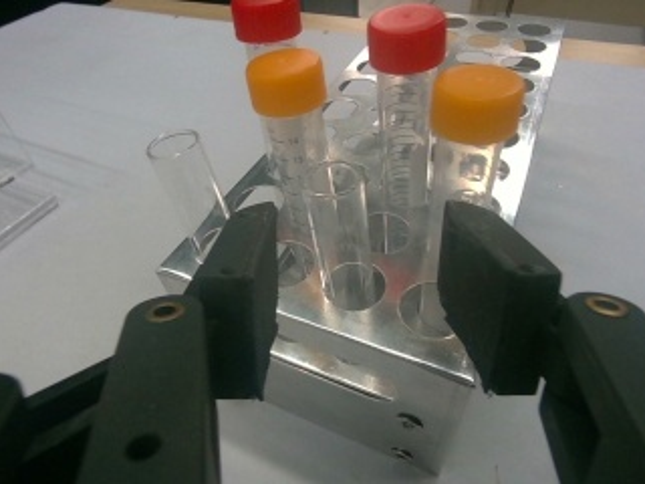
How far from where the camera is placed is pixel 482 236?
0.085 meters

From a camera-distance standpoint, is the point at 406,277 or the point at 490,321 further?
the point at 406,277

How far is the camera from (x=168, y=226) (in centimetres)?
26.5

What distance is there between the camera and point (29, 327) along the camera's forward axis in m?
0.220

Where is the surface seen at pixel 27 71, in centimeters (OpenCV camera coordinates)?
(-29.8, -17.2, 44.3)

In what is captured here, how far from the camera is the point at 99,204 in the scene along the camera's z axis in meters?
0.286

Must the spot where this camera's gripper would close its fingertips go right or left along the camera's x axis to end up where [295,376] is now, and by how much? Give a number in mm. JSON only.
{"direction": "left", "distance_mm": 20}

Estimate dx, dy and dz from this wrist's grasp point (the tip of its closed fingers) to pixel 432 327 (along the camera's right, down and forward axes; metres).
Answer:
(0.020, 0.017, 0.006)

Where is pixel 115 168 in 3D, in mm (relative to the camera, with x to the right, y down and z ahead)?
(-147, -52, 312)

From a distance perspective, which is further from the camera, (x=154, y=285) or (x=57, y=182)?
(x=57, y=182)

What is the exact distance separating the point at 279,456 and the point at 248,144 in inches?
8.70

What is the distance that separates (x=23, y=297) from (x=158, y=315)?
211 millimetres

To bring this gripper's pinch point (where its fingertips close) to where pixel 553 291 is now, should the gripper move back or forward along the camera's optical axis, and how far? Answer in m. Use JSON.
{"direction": "back", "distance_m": 0.038}

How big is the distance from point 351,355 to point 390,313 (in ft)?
0.055

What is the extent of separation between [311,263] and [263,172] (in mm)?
54

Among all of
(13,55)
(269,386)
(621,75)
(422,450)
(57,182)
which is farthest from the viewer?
(13,55)

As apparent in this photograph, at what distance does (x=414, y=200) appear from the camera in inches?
5.78

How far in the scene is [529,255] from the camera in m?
0.079

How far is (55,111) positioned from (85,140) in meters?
0.068

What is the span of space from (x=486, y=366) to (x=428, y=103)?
77 mm

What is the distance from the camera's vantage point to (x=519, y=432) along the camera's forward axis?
0.549 feet

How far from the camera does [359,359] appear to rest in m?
0.125

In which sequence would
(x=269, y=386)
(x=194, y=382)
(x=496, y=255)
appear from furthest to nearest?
(x=269, y=386) → (x=496, y=255) → (x=194, y=382)

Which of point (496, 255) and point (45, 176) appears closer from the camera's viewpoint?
point (496, 255)

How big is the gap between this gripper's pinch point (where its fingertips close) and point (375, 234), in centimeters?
3.4

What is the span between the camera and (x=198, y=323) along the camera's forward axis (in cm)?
6.9

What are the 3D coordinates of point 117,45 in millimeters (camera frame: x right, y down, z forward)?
(-222, -213, 476)
